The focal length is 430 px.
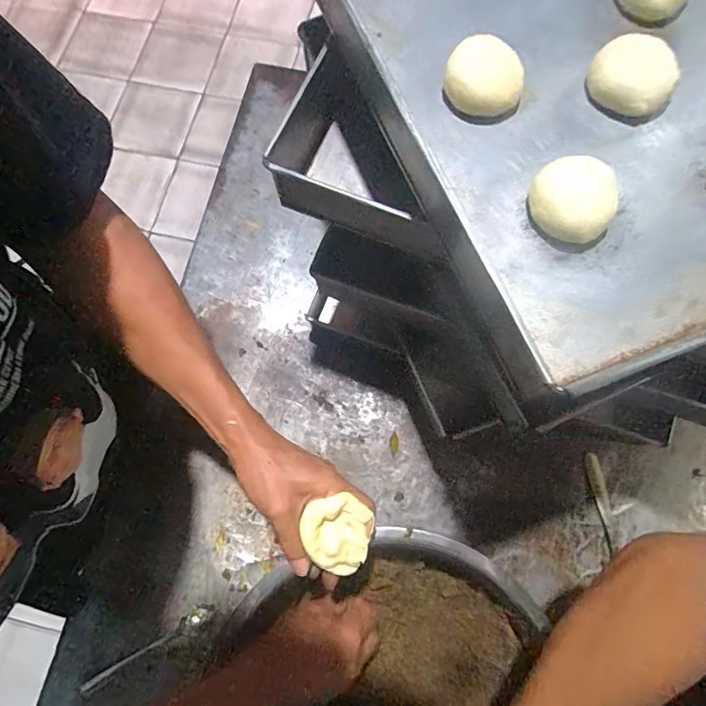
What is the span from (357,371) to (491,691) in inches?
14.94

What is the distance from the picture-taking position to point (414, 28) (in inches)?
21.30

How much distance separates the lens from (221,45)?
5.535ft

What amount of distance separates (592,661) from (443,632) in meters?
0.207

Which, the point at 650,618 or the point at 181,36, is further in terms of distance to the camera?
the point at 181,36

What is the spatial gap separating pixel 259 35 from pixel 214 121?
17.13 inches

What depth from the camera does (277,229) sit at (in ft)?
2.097

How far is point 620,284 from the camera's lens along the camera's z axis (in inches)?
11.45

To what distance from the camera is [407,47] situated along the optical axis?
21.74 inches

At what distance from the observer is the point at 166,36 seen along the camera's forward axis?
1792 millimetres

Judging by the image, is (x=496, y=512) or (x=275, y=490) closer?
(x=275, y=490)

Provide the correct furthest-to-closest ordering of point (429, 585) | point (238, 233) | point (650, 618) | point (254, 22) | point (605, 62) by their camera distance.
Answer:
point (254, 22), point (238, 233), point (429, 585), point (605, 62), point (650, 618)

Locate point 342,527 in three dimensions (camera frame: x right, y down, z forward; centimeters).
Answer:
(-0.9, 15.0, 37.0)

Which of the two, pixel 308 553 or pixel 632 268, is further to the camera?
pixel 308 553

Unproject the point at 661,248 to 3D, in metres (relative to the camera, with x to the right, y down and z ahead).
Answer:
(0.212, -0.072, 0.297)

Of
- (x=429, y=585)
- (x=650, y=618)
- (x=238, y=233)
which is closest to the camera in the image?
(x=650, y=618)

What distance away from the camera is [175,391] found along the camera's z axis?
37.5 centimetres

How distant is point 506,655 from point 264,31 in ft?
6.910

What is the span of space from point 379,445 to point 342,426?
5.3cm

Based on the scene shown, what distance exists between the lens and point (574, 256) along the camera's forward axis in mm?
293

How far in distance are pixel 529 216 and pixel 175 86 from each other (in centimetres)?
178.0

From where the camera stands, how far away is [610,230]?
0.289 meters

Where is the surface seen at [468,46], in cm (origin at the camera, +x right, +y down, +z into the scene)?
(8.4, -22.2, 31.3)
